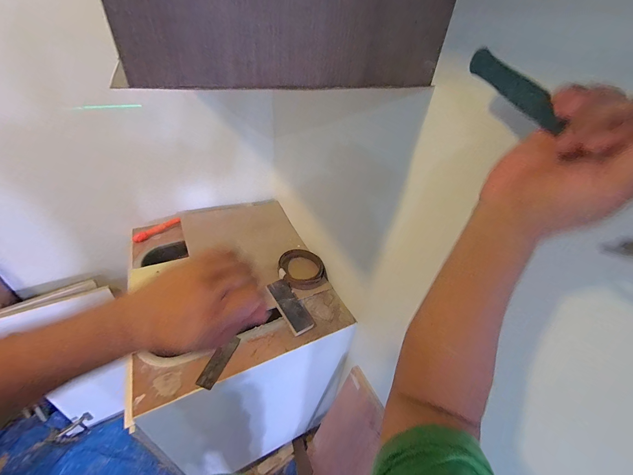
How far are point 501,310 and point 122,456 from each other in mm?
1592

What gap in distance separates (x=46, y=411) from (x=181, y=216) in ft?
3.716

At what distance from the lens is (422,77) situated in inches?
14.88

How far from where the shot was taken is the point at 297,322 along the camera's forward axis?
734 millimetres

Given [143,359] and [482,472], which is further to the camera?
[143,359]

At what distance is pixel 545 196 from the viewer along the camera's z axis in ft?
0.654

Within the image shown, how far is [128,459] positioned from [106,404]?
10.10 inches

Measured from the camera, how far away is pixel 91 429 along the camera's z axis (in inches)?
46.91

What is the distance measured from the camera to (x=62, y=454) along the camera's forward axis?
3.768 feet

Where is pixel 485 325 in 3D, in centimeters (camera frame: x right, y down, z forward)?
(16.8, 8.7, 26.8)

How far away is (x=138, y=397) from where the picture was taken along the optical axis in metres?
0.587

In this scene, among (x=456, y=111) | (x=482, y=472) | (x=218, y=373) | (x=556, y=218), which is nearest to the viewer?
(x=556, y=218)

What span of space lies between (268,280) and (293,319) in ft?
0.454

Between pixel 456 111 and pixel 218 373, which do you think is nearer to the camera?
pixel 456 111

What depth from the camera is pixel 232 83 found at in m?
0.275

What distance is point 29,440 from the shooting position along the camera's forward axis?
1.168 metres

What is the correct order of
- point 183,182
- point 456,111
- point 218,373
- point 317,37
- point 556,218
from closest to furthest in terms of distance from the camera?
point 556,218 < point 317,37 < point 456,111 < point 218,373 < point 183,182

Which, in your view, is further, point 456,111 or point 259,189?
point 259,189

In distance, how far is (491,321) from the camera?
26.6 centimetres

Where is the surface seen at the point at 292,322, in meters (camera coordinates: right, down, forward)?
(-0.066, 0.230, 0.736)

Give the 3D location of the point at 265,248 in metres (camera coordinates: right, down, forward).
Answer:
(-0.173, 0.038, 0.926)

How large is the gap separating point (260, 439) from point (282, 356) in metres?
0.552

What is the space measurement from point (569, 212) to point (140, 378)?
79.4 centimetres
